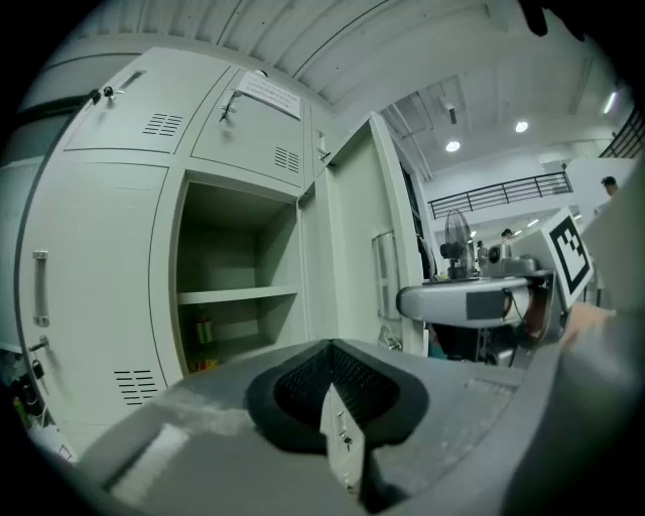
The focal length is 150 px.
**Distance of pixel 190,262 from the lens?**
17.6 inches

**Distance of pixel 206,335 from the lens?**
16.5 inches

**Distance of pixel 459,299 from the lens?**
2.9 inches

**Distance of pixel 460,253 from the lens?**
44.1 inches

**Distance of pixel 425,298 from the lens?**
3.4 inches

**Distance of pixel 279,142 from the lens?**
12.5 inches

